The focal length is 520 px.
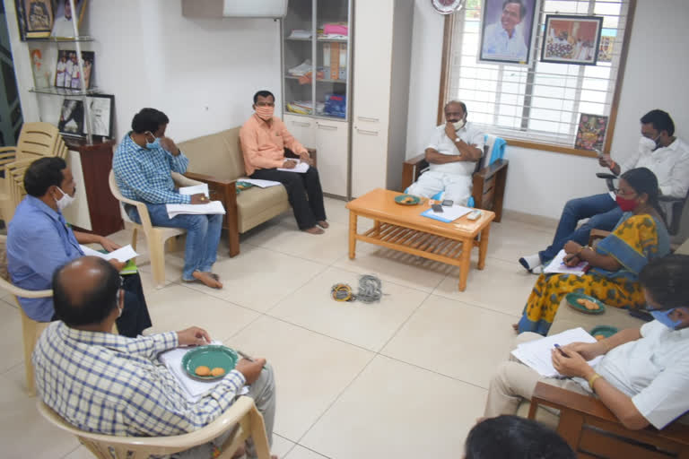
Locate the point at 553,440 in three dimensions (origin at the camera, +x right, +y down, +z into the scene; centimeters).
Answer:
(41, 42, 103)

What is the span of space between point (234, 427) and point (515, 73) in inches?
157

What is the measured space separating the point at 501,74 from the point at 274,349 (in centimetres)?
327

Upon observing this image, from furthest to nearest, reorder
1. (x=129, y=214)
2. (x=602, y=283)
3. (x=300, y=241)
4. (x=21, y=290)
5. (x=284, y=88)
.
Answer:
(x=284, y=88), (x=300, y=241), (x=129, y=214), (x=602, y=283), (x=21, y=290)

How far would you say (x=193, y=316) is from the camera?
10.8 ft

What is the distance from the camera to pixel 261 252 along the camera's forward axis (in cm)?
420

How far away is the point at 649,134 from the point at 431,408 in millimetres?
2753

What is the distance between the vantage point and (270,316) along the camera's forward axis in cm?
332

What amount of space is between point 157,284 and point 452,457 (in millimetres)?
2337

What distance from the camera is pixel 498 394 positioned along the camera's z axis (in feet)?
6.89

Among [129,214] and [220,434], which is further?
[129,214]

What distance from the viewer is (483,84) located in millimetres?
4832

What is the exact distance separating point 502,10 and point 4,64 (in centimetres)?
419

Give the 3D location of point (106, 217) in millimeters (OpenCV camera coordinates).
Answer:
(-1988, -101, 4340)

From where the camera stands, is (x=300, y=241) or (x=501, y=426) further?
(x=300, y=241)

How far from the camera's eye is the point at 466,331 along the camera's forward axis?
321 cm

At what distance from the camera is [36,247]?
7.66ft

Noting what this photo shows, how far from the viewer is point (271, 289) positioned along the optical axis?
3.65 m

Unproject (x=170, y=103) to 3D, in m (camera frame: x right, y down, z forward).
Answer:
(-1.39, -1.01, 4.15)

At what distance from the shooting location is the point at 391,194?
13.9 ft

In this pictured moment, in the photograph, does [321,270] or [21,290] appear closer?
[21,290]

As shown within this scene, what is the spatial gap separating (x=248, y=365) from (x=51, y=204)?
4.44ft

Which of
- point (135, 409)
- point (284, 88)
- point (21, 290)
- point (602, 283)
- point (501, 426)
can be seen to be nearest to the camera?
point (501, 426)
